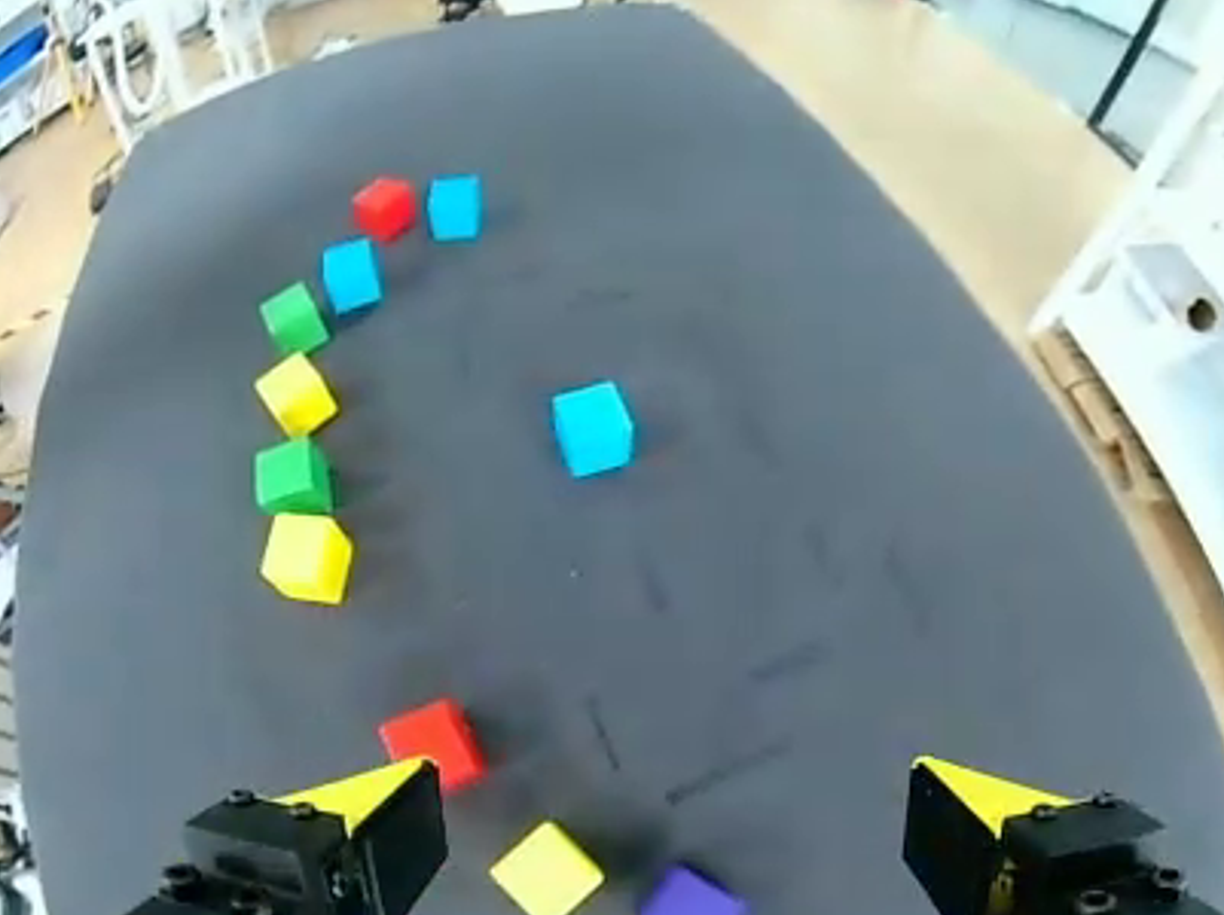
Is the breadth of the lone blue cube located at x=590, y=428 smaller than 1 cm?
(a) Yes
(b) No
b
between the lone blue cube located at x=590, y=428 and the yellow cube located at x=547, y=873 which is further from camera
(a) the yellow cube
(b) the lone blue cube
b
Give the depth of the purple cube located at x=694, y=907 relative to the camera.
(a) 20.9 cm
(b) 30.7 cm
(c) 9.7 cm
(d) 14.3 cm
a
